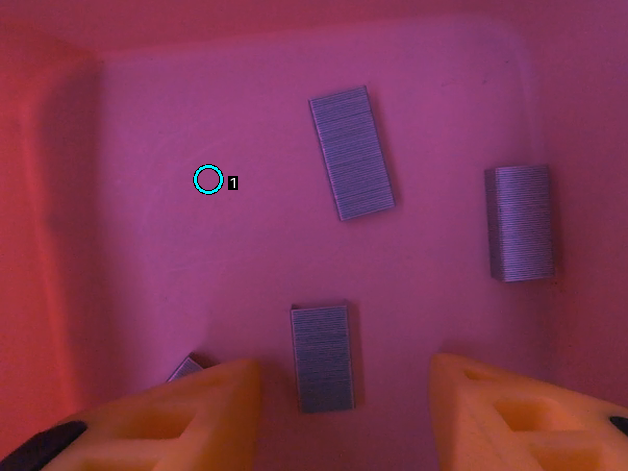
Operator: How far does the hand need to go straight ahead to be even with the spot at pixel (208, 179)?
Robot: 0.021 m
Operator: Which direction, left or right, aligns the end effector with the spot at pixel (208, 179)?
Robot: Left
